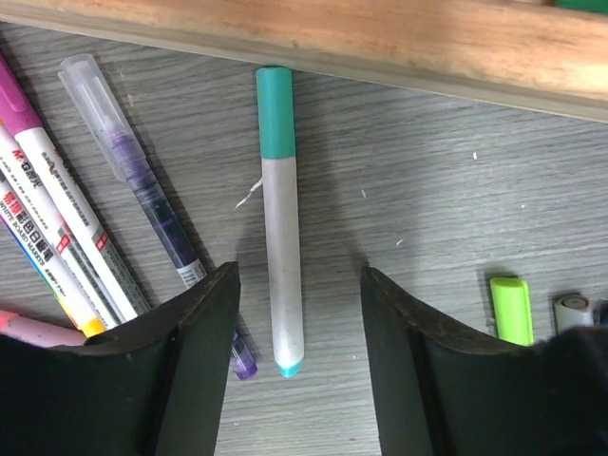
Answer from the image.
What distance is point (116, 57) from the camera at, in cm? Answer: 13.4cm
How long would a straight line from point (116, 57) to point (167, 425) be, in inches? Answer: 5.0in
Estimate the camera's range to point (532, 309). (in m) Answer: 0.154m
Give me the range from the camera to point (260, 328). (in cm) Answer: 16.4cm
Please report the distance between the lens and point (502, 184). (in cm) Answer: 14.0cm
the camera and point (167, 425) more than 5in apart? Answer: no
